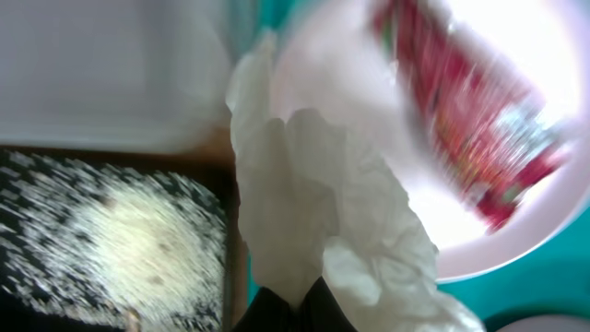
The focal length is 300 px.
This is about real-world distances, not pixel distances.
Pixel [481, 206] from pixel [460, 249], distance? 3.1 cm.
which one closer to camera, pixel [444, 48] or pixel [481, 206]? Pixel [444, 48].
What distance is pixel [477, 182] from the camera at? 17.4 cm.
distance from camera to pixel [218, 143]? 20.2 cm.
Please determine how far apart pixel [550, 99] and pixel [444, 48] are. 6.5 cm.
